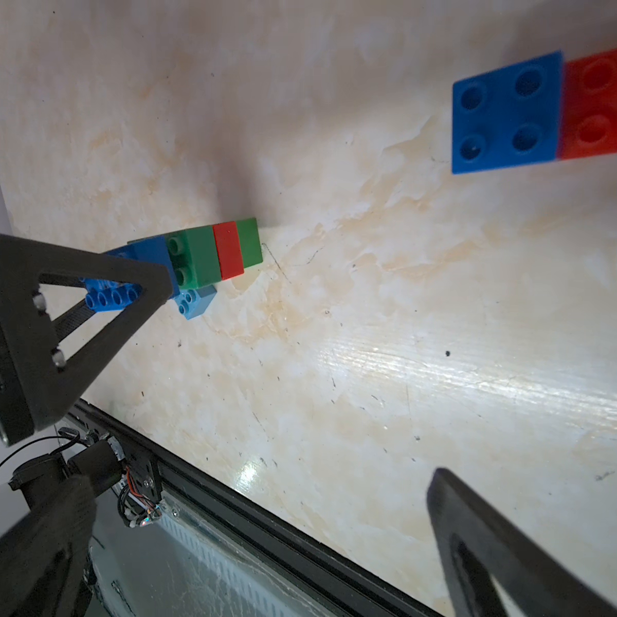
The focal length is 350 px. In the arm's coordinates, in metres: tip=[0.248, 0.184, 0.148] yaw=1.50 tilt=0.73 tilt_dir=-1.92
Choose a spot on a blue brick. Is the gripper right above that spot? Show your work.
Blue brick: pixel (506, 104)
Where the gripper would land: (423, 339)
Gap right in the picture ~ 0.028 m
Gap up in the picture ~ 0.104 m
Picture right, in the arm's axes = (cos(yaw), sin(yaw)) = (cos(1.50), sin(1.50)) = (0.071, 0.997)
Picture up, in the arm's axes = (-sin(yaw), cos(yaw)) = (-0.997, 0.071)
Move = gap right * picture right + gap up * picture up = 0.028 * (0.071, 0.997) + 0.104 * (-0.997, 0.071) = (-0.102, 0.035) m
Goal = tip + move = (0.248, 0.184) + (-0.102, 0.035) = (0.146, 0.219) m
Length of the move = sqrt((-0.102)**2 + 0.035**2) = 0.108 m
Lined up (within 0.02 m)? 0.108 >= 0.02, so no
